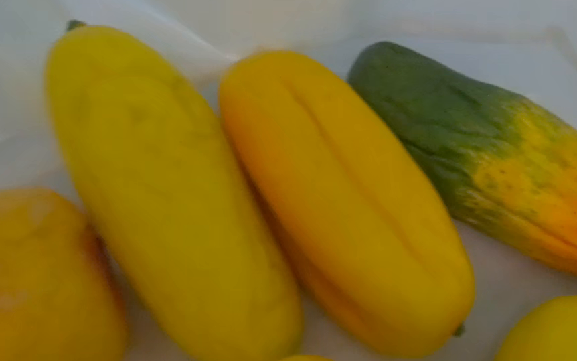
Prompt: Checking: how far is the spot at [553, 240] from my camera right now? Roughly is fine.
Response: The camera is 14 cm from the spot at [553, 240].

